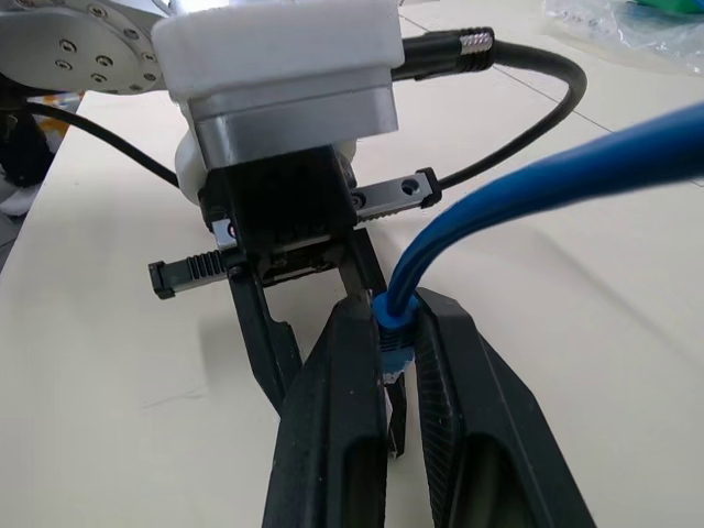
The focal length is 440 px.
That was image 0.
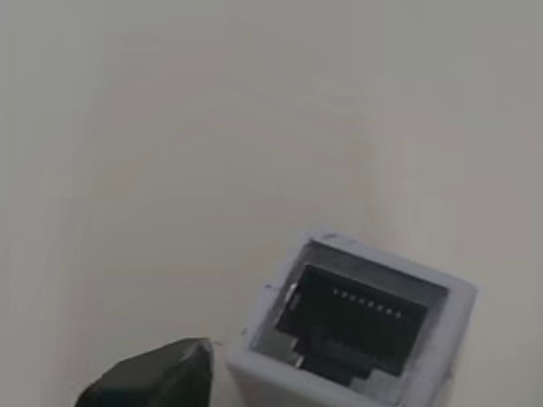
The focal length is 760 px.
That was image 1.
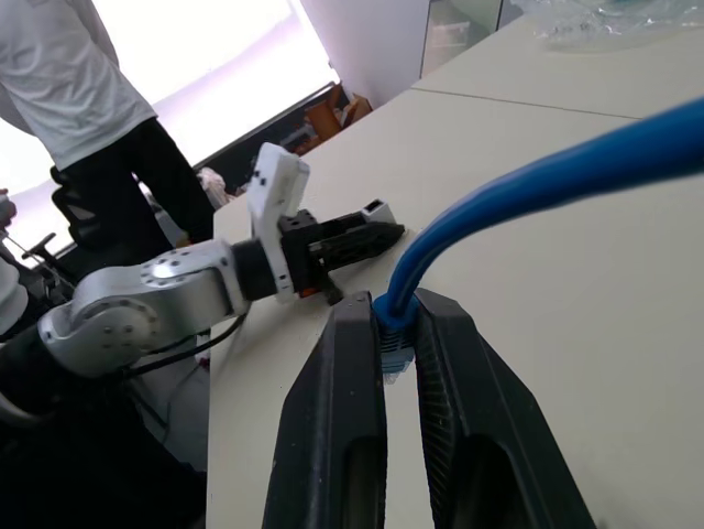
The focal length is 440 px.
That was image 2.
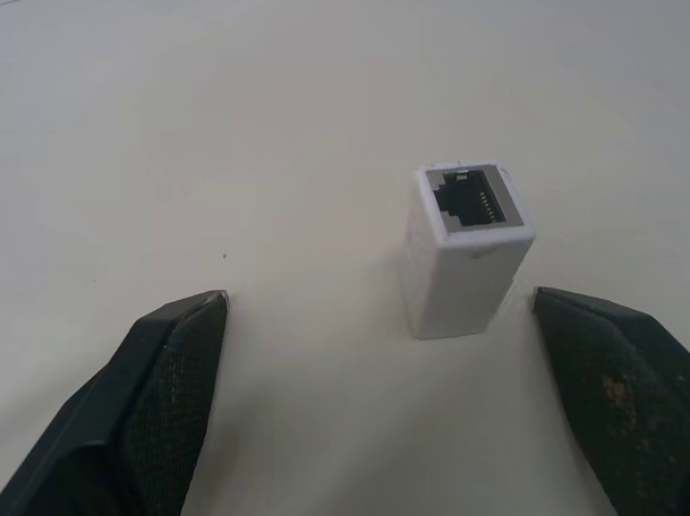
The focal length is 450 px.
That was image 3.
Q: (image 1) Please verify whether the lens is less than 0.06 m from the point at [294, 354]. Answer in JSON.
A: {"estimate": false}
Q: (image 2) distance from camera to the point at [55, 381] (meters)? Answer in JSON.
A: {"estimate_m": 0.304}
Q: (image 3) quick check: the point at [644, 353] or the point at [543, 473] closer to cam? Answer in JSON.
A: {"estimate": "point at [644, 353]"}
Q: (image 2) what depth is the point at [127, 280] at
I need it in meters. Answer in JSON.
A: {"estimate_m": 0.303}
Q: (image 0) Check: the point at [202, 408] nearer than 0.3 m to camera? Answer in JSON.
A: {"estimate": true}
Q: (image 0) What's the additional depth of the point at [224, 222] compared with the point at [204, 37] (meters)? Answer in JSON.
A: {"estimate_m": 0.048}
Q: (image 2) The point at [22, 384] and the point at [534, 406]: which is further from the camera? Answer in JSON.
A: {"estimate": "point at [22, 384]"}
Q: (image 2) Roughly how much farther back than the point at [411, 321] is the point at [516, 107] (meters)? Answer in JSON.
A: {"estimate_m": 0.375}
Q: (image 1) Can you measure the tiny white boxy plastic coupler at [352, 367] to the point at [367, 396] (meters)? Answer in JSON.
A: {"estimate_m": 0.004}
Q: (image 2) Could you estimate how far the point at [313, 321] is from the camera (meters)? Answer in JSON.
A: {"estimate_m": 0.332}
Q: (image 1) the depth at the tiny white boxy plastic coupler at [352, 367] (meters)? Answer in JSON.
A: {"estimate_m": 0.077}
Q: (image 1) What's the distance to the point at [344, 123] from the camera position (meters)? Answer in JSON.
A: {"estimate_m": 0.125}
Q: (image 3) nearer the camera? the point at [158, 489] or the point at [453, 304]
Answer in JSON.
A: {"estimate": "point at [158, 489]"}
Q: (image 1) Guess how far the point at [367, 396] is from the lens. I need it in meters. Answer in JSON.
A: {"estimate_m": 0.074}
